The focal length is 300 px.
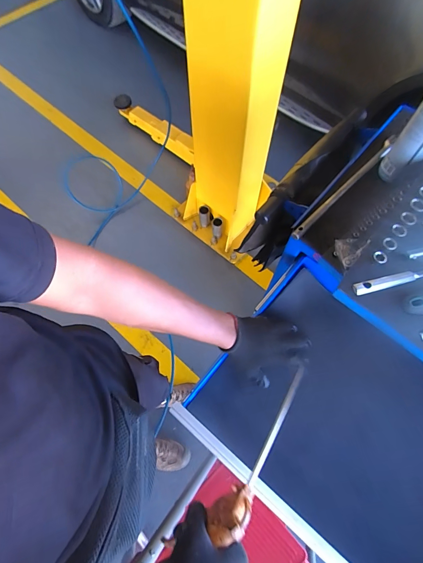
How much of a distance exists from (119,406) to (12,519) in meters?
0.202

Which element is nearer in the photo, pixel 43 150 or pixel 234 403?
pixel 234 403

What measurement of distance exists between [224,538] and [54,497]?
181mm

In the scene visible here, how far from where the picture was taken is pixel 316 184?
0.704 meters

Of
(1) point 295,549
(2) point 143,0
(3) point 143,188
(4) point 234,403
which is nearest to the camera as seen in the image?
(4) point 234,403

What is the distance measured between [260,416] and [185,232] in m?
1.318

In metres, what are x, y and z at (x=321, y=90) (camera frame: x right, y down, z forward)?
(0.556, -0.968, 1.541)

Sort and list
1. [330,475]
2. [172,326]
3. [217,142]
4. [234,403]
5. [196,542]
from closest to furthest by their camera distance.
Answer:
[196,542] → [172,326] → [330,475] → [234,403] → [217,142]

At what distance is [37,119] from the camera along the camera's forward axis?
6.724 ft

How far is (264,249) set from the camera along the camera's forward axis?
0.951m

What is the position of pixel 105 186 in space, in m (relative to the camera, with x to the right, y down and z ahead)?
(-0.601, -0.542, 1.728)

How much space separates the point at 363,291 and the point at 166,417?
1.107 m

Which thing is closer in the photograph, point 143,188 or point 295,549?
point 295,549

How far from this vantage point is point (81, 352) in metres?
0.468

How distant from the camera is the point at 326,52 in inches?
54.30

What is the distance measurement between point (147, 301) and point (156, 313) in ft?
0.080

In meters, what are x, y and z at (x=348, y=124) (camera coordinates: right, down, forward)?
(0.334, -0.386, 0.745)

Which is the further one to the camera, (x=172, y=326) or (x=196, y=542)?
(x=172, y=326)

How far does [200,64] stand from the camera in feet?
5.485

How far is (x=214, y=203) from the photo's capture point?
5.305ft

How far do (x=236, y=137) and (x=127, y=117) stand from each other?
2.976ft

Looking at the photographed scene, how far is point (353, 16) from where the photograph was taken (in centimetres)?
148.3

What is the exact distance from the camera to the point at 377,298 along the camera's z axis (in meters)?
0.455
